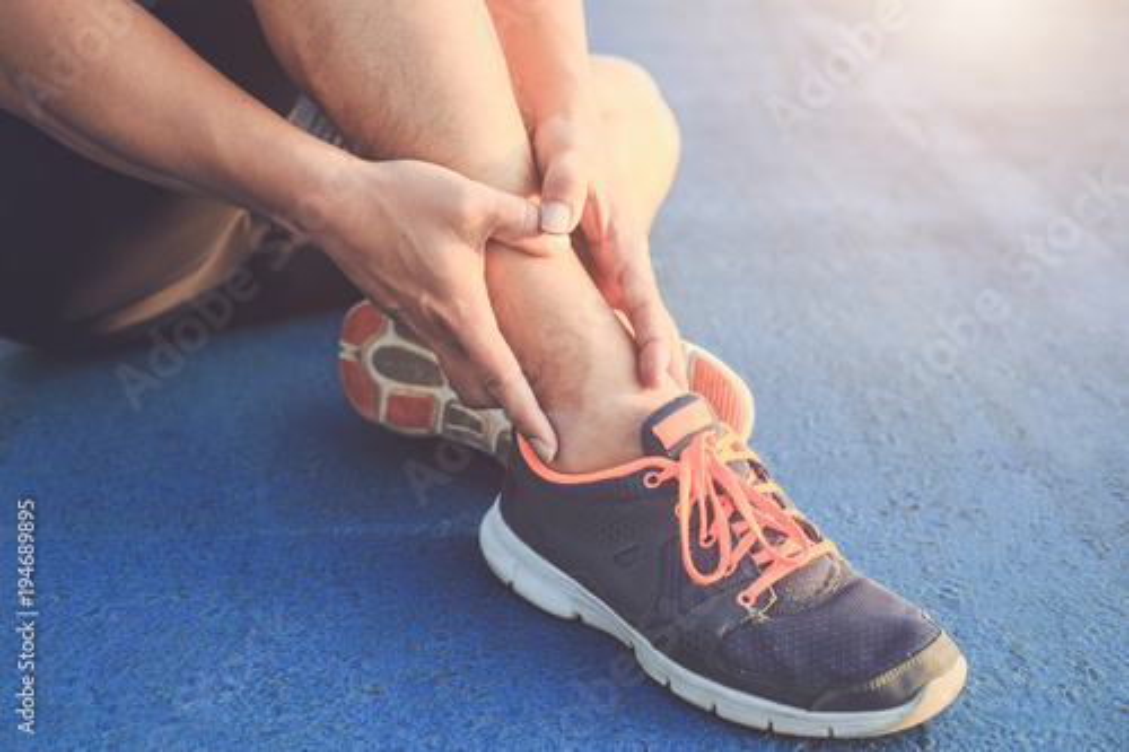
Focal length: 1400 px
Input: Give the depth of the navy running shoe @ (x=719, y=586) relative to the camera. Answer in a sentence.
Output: The navy running shoe @ (x=719, y=586) lies at roughly 72.4 cm from the camera.
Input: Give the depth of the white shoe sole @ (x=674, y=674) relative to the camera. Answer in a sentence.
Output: The white shoe sole @ (x=674, y=674) lies at roughly 72.7 cm from the camera.
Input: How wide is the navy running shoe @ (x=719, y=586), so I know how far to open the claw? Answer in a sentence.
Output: Edge to edge, the navy running shoe @ (x=719, y=586) spans 12.0 cm.
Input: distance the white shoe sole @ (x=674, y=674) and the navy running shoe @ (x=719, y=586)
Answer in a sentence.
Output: The vector from the white shoe sole @ (x=674, y=674) to the navy running shoe @ (x=719, y=586) has a length of 5.2 cm.
